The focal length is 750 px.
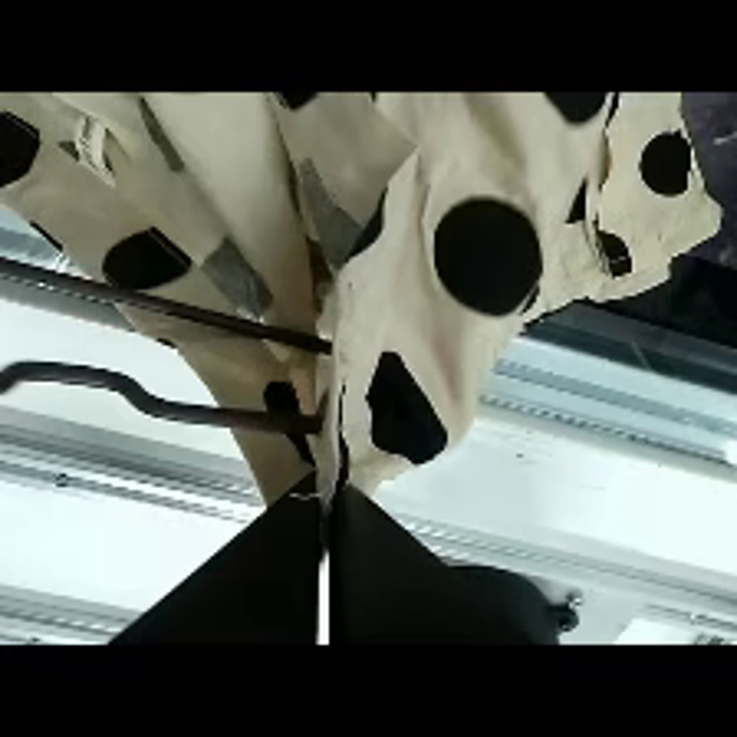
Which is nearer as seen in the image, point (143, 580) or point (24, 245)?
point (24, 245)

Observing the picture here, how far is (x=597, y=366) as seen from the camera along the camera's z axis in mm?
357

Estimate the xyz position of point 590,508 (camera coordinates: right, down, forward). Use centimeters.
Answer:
(14.7, 5.4, 40.9)

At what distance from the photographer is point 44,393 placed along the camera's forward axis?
37.2cm

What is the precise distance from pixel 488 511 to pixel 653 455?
0.290 ft

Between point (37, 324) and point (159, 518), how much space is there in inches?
5.09

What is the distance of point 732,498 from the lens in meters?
0.402

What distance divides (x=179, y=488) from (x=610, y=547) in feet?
0.797

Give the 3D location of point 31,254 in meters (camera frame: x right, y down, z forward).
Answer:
(-0.123, -0.066, 0.322)

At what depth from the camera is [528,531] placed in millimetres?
419

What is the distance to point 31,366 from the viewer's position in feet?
1.177

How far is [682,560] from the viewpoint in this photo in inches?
16.99

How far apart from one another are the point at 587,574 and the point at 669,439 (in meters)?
0.101

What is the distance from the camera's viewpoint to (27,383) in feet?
1.204

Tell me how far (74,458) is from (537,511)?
0.250m

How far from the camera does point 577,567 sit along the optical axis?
1.428ft

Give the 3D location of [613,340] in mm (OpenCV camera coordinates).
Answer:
(135, -32, 346)

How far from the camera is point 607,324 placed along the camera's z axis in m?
0.341

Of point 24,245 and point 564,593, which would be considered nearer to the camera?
point 24,245

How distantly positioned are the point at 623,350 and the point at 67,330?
25.7cm
